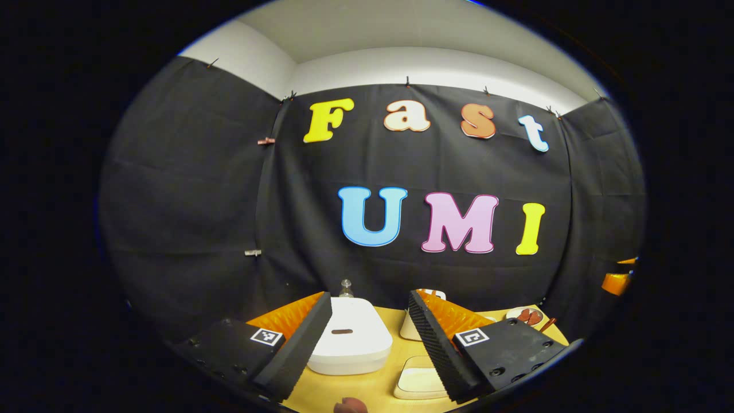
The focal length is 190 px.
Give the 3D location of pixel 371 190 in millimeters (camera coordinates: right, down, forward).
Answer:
(13, -103, 849)

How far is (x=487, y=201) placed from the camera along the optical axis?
710mm

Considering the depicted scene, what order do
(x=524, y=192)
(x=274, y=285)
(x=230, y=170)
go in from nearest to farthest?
1. (x=524, y=192)
2. (x=230, y=170)
3. (x=274, y=285)

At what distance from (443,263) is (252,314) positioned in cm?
116.9

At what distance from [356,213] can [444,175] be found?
1.501 ft

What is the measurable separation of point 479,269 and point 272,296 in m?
1.187

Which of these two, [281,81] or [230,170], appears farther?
[281,81]

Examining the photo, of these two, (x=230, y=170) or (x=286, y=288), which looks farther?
(x=286, y=288)

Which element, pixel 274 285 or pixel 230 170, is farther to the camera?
pixel 274 285

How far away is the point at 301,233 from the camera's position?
3.010 ft

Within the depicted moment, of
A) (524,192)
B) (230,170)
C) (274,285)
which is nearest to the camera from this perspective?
(524,192)

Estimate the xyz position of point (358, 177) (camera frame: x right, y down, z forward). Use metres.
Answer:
(-0.053, -0.174, 0.862)

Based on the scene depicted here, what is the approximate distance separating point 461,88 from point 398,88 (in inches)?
15.10

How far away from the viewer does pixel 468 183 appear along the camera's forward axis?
74.6cm

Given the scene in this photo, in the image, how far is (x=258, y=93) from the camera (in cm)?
78.7

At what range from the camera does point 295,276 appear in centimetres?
93.4

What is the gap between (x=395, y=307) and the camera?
0.824 m

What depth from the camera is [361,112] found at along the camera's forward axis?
33.88 inches

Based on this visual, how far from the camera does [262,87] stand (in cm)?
83.2

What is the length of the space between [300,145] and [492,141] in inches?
40.20

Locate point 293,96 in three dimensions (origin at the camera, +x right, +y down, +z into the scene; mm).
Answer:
(-521, -887, 954)

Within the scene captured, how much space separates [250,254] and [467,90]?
1.652 metres

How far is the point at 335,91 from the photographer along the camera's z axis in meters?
0.894
